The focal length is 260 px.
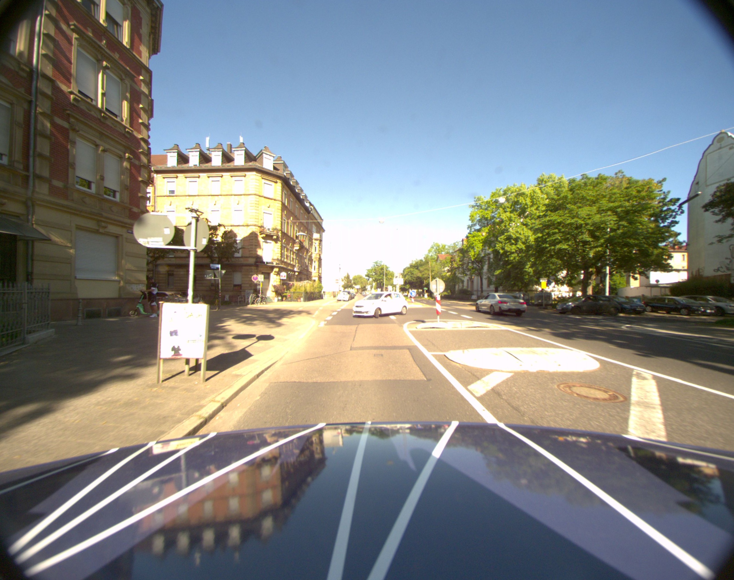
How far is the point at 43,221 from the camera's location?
29.5ft

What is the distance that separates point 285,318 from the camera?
47.4 feet

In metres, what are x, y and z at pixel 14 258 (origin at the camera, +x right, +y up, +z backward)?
(-11.63, 1.12, -8.46)

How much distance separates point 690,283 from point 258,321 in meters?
46.5

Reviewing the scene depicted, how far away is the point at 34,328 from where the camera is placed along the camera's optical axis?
6192 millimetres

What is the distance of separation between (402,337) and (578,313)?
54.5ft

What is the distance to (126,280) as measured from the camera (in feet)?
39.1

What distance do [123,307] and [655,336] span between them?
2240 cm

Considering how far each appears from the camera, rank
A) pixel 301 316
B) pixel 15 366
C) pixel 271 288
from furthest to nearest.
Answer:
1. pixel 271 288
2. pixel 301 316
3. pixel 15 366

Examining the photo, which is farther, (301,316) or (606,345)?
(301,316)

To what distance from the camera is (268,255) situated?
102ft

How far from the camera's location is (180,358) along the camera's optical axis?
4021 mm

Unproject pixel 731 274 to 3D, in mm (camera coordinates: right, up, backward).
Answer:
(18753, 937, -13311)

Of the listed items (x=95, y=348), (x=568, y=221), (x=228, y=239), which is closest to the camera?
(x=95, y=348)

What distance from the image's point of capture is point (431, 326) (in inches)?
424

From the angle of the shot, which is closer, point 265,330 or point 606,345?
point 606,345

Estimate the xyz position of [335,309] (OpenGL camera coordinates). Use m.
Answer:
(-2.86, -1.42, -22.34)

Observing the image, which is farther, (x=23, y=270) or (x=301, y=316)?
(x=301, y=316)

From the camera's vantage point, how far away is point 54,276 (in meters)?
9.30

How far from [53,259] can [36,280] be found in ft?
2.92

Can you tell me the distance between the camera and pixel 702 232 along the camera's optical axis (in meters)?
33.3

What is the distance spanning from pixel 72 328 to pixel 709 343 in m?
22.0

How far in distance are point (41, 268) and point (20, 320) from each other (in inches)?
206
